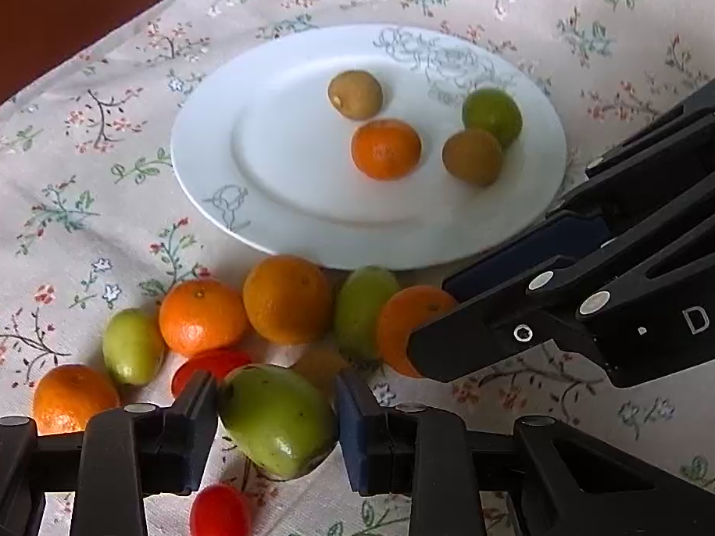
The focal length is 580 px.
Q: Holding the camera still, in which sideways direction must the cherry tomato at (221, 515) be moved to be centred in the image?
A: Right.
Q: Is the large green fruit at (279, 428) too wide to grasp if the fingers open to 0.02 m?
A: Yes.
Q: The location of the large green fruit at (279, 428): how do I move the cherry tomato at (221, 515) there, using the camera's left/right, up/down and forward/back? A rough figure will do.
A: Right 0.02 m, up 0.04 m and back 0.02 m.
